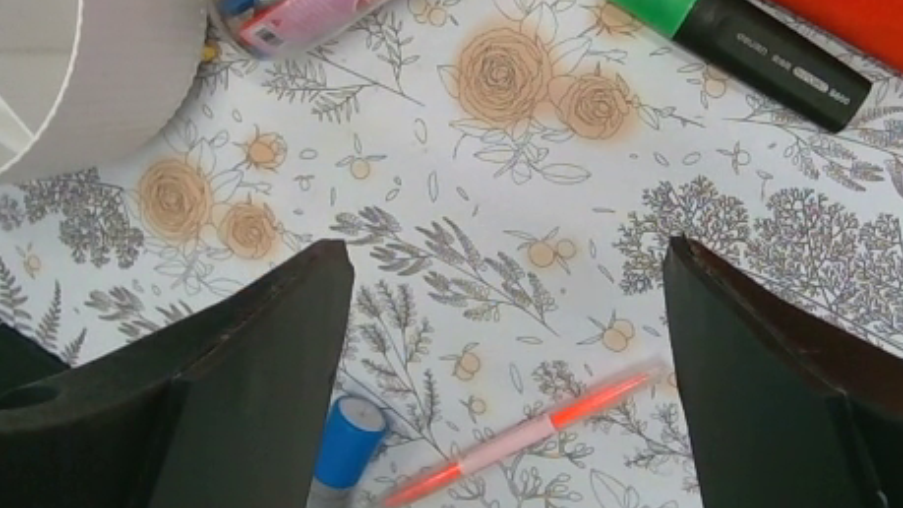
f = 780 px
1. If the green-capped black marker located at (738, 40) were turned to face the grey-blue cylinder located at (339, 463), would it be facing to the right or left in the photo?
Left
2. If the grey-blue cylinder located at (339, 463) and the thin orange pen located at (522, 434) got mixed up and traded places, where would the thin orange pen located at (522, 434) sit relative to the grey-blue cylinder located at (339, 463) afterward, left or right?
Left
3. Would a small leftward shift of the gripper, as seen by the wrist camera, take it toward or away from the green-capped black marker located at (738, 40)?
Away from
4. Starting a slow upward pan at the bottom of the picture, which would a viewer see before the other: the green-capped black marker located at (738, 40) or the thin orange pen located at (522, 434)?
The thin orange pen
